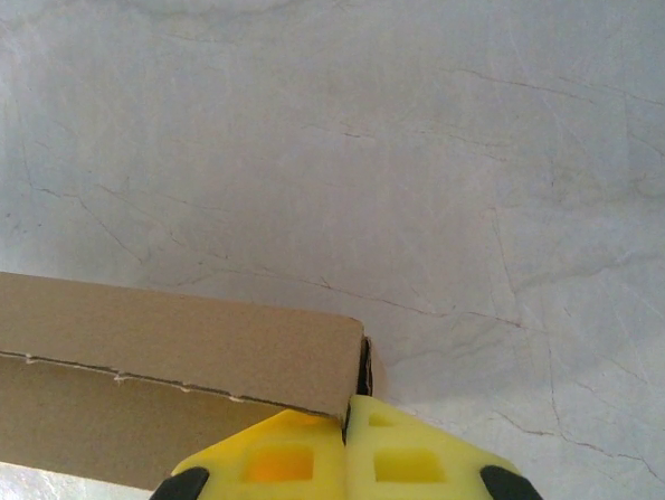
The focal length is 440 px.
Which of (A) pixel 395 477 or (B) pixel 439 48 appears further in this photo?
(B) pixel 439 48

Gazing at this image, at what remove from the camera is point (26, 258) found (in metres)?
0.279

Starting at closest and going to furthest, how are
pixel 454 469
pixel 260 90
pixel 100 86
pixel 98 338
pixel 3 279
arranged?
pixel 454 469 < pixel 98 338 < pixel 3 279 < pixel 260 90 < pixel 100 86

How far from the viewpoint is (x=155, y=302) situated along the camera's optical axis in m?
0.099

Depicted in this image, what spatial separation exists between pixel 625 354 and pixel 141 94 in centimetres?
28.9

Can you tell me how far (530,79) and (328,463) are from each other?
0.205 meters

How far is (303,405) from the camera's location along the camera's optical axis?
0.075m

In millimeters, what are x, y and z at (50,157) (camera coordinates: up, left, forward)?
(57, 174, 272)

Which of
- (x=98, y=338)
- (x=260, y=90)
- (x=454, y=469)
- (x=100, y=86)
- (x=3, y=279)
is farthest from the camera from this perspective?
(x=100, y=86)

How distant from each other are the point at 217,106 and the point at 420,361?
6.94 inches

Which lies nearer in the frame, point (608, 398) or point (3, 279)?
point (3, 279)

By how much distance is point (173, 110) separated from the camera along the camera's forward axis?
25.1 centimetres

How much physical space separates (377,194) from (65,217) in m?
0.193

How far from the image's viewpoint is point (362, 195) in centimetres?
22.8

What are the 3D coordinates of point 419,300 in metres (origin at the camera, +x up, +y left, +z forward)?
(-0.026, -0.044, 0.223)

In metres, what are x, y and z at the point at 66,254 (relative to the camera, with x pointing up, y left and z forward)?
(-0.003, 0.165, 0.272)

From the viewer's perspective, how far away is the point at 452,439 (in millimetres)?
72

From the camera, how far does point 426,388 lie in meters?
0.223

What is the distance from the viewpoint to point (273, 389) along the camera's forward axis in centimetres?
7.7

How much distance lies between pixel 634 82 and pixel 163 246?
0.254 metres

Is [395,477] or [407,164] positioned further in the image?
[407,164]

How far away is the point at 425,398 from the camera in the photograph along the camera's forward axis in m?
0.224

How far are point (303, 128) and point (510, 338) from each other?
15.0 centimetres
